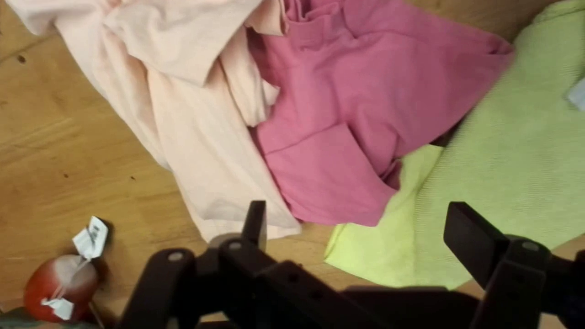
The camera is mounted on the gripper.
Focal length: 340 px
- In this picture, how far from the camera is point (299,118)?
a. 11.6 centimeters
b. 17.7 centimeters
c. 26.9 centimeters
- c. 26.9 centimeters
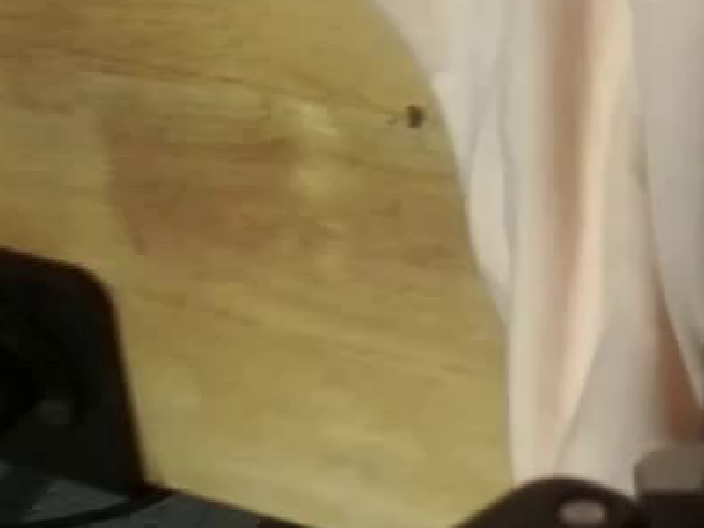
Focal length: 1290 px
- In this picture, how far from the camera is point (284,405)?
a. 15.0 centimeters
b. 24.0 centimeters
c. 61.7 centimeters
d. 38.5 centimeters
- d. 38.5 centimeters
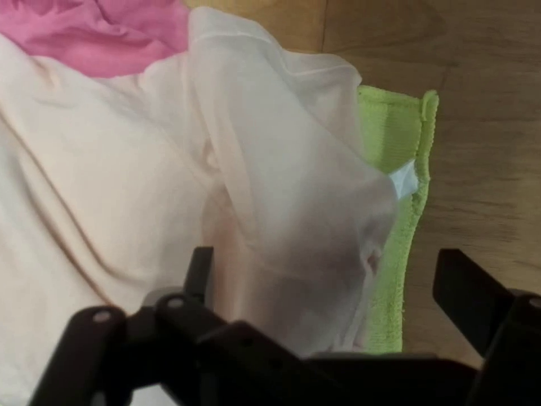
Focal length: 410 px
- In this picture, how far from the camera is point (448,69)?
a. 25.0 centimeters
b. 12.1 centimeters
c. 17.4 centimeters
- a. 25.0 centimeters
